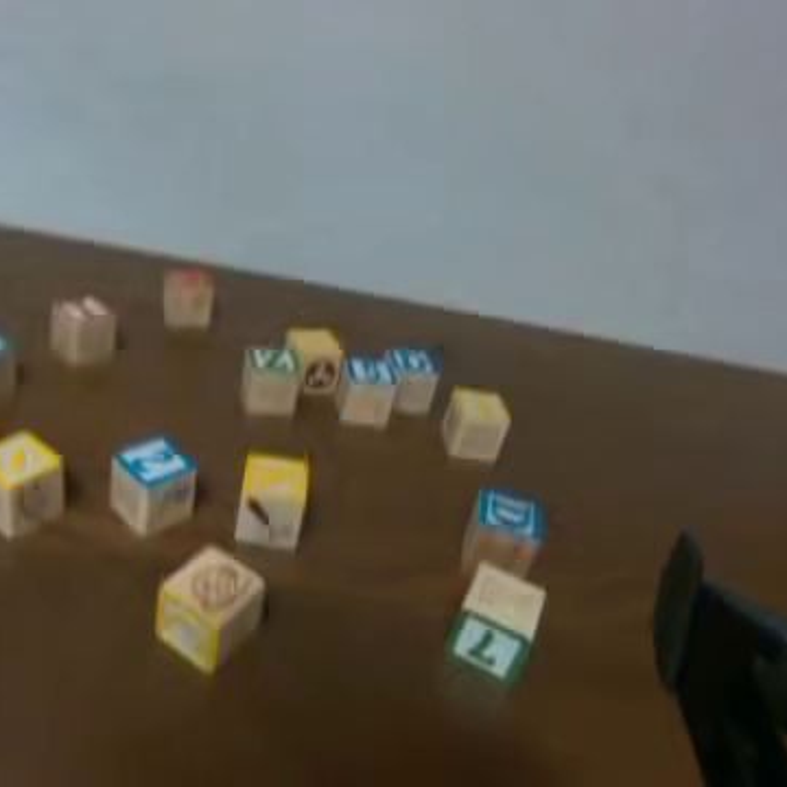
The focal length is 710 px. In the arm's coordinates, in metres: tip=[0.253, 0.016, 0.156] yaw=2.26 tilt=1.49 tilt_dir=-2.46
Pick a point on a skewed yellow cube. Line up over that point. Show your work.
Skewed yellow cube: at (276, 473)
Spot straight below the gripper: below the picture
Error right in the picture ≈ 0.006 m
Error up in the picture ≈ 0.212 m
Picture right, in the arm's axes = (cos(yaw), sin(yaw)) = (cos(2.26), sin(2.26)) = (-0.636, 0.772)
Picture up, in the arm's axes = (-sin(yaw), cos(yaw)) = (-0.772, -0.636)
Move = error right × picture right + error up × picture up = 0.006 × (-0.636, 0.772) + 0.212 × (-0.772, -0.636) = (-0.167, -0.130) m
Target = tip + move = (0.253, 0.016) + (-0.167, -0.130) = (0.086, -0.114) m
Length of the move = √((-0.167)² + (-0.130)²) = 0.212 m
Lined up already (within 0.02 m)? 0.212 ≥ 0.02, so no
